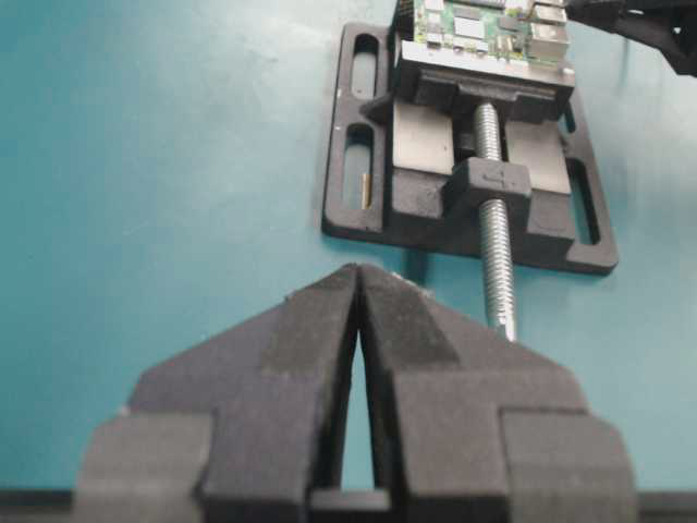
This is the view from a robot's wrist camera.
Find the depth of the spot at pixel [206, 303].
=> 0.334 metres
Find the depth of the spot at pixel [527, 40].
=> 0.407 metres
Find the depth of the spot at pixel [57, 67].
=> 0.423 metres
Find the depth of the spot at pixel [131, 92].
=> 0.420 metres
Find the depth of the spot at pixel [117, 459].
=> 0.071 metres
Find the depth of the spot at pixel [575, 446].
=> 0.072 metres
